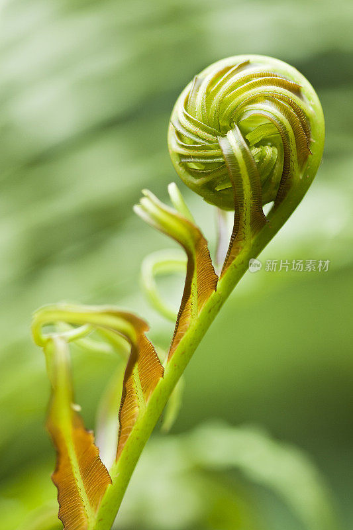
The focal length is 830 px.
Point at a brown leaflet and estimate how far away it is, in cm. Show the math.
Pixel: (195, 256)
Edge pixels: (169, 192), (197, 314)
Size in the image = sqrt((197 - 169)**2 + (314 - 192)**2) = 125 px
Physical size ~ 2.0 cm
Depth = focal length * physical size / size in the image = 830 * 2.0 / 125 = 13.3 cm
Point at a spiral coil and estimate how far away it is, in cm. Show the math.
Pixel: (242, 126)
Edge pixels: (204, 197), (281, 62)
Size in the image = sqrt((281 - 204)**2 + (197 - 62)**2) = 155 px
Physical size ~ 2.5 cm
Depth = focal length * physical size / size in the image = 830 * 2.5 / 155 = 13.4 cm
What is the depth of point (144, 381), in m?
0.13
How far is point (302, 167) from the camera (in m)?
0.13
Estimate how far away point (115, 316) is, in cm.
13.1
